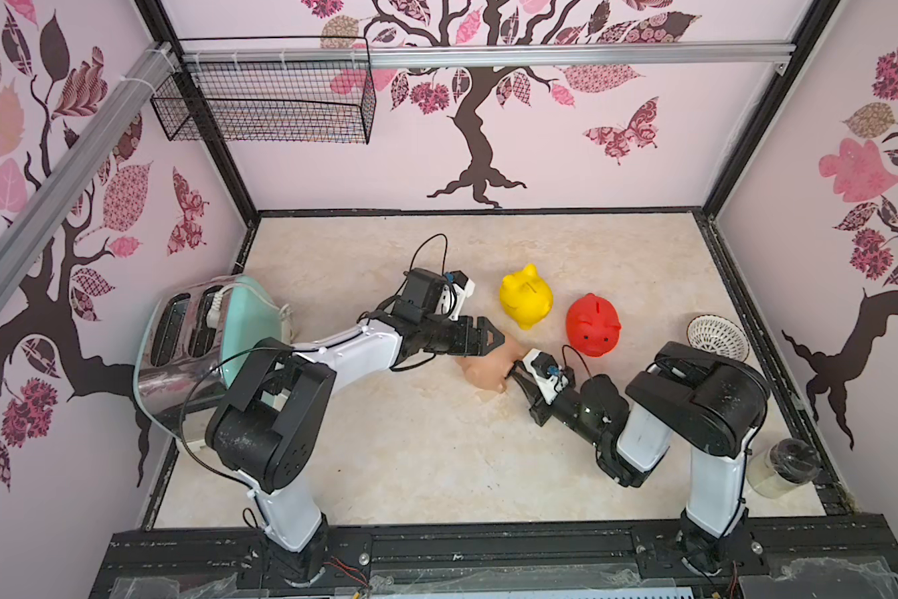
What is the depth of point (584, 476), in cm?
83.2
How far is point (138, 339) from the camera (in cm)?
80.5
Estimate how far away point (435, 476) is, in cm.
83.7
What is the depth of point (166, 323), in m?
0.833
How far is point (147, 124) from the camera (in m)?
0.852
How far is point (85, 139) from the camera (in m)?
0.711
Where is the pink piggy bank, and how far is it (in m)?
(490, 370), 0.863 m
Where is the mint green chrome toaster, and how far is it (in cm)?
(195, 336), 79.8 cm
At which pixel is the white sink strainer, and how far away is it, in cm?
(719, 335), 97.9 cm
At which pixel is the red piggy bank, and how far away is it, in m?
(592, 324), 0.917 m
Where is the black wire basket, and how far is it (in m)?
(193, 103), 0.989 m
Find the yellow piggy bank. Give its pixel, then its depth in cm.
(526, 298), 97.6 cm
